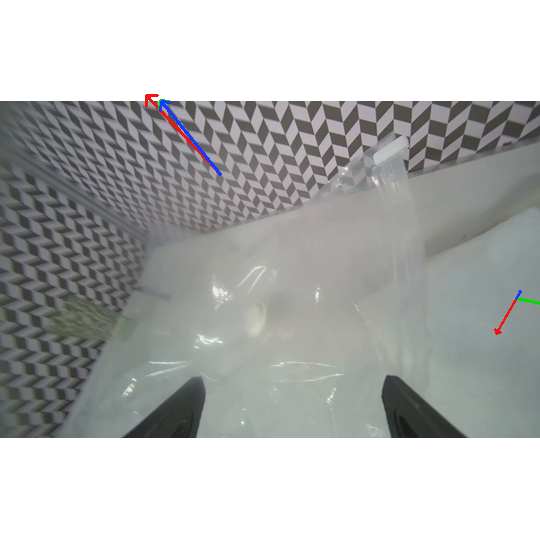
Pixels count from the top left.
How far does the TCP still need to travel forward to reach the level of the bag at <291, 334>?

15.3 centimeters.

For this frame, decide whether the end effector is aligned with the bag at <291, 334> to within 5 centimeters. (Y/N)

N.

